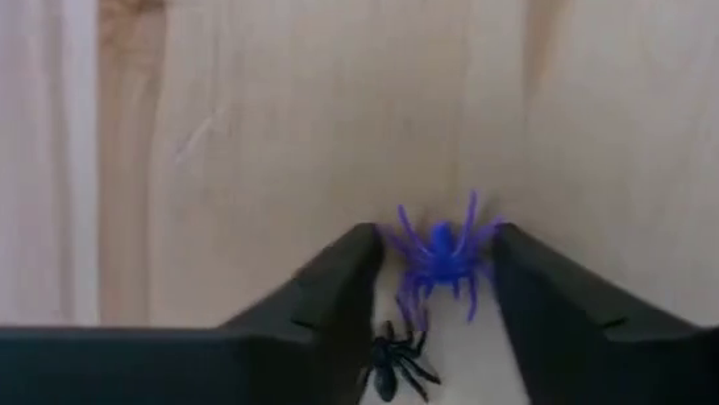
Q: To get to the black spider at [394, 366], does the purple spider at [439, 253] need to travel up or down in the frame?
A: down
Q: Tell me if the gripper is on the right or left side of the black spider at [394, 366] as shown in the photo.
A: right
